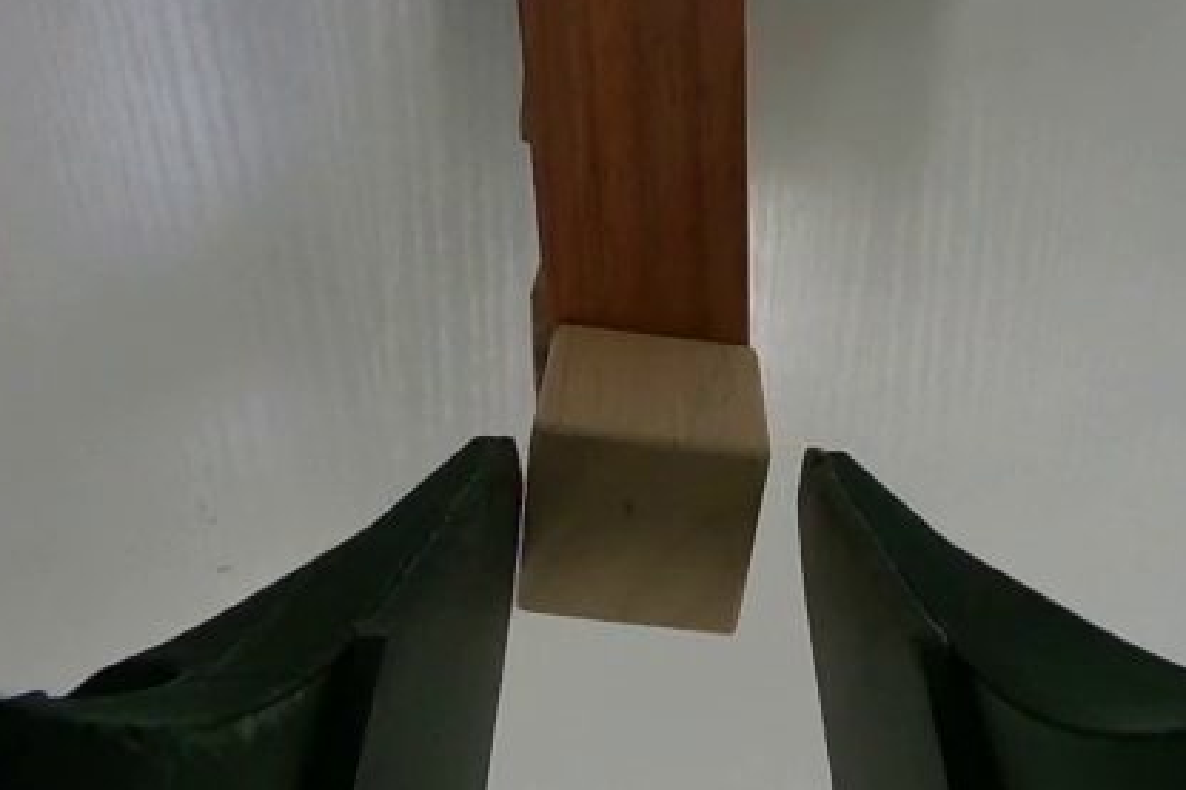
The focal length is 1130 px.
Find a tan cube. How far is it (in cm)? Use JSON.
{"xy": [645, 443], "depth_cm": 13.7}
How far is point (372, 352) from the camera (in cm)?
24.8
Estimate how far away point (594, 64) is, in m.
0.15
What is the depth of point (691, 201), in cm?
15.6
